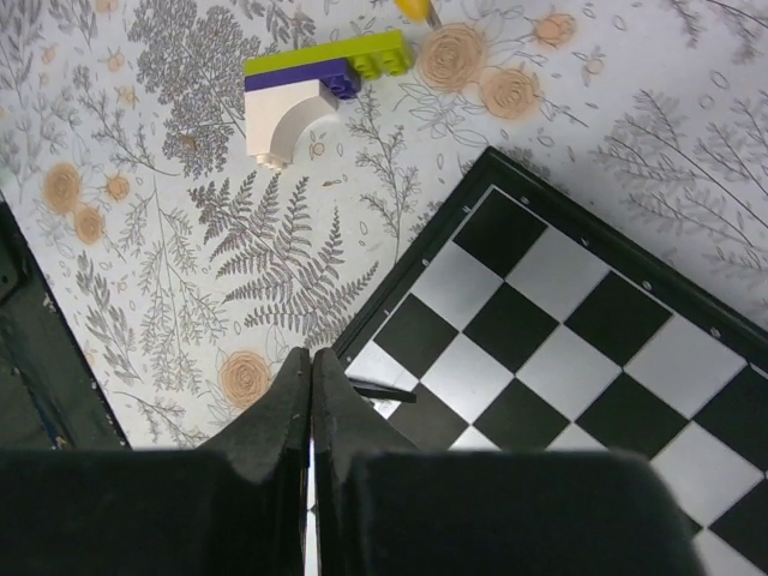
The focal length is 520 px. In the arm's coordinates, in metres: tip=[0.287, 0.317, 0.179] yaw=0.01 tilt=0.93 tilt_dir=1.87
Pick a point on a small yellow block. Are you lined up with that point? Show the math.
Small yellow block: pixel (379, 53)
Going straight down, the gripper lands at: (415, 326)
Gap right in the picture ≈ -0.015 m
Gap up in the picture ≈ 0.150 m
Picture right, in the arm's axes = (cos(yaw), sin(yaw)) = (cos(0.01), sin(0.01)) = (1.000, 0.010)
Picture up, in the arm's axes = (-sin(yaw), cos(yaw)) = (-0.010, 1.000)
Move = gap right × picture right + gap up × picture up = -0.015 × (1.000, 0.010) + 0.150 × (-0.010, 1.000) = (-0.017, 0.150) m
Target = tip + move = (0.287, 0.317) + (-0.017, 0.150) = (0.270, 0.467) m
Length of the move = √((-0.017)² + 0.150²) = 0.151 m
Lined up (within 0.02 m)? 0.151 ≥ 0.02, so no
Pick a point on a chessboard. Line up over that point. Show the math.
Chessboard: pixel (559, 348)
Going straight down, the gripper lands at: (415, 326)
Gap right in the picture ≈ 0.074 m
Gap up in the picture ≈ -0.011 m
Picture right, in the arm's axes = (cos(yaw), sin(yaw)) = (cos(0.01), sin(0.01)) = (1.000, 0.010)
Picture up, in the arm's axes = (-sin(yaw), cos(yaw)) = (-0.010, 1.000)
Move = gap right × picture right + gap up × picture up = 0.074 × (1.000, 0.010) + (-0.011) × (-0.010, 1.000) = (0.074, -0.010) m
Target = tip + move = (0.287, 0.317) + (0.074, -0.010) = (0.361, 0.307) m
Length of the move = √(0.074² + (-0.010)²) = 0.075 m
Lined up before moving (within 0.02 m)? 0.075 ≥ 0.02, so no
